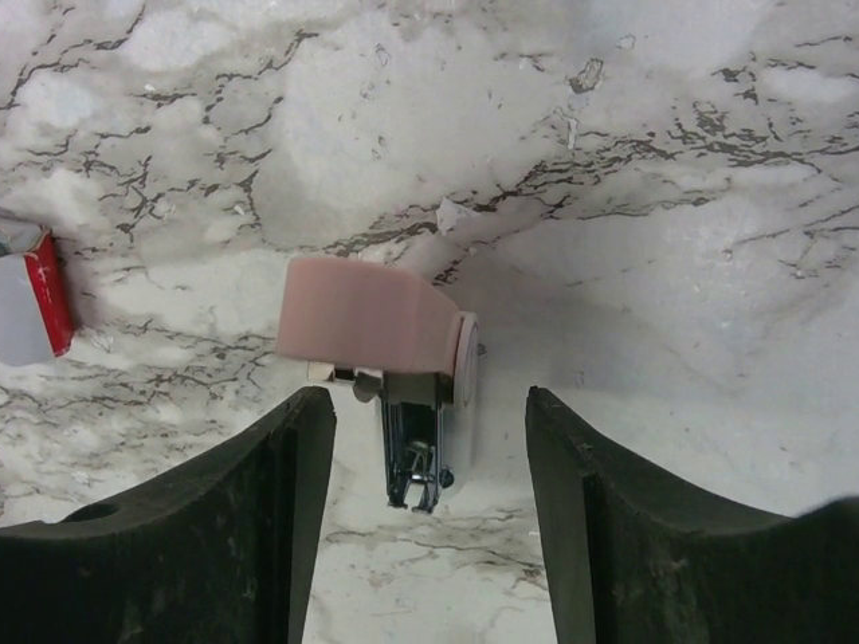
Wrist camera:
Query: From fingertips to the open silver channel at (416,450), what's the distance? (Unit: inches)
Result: 0.6
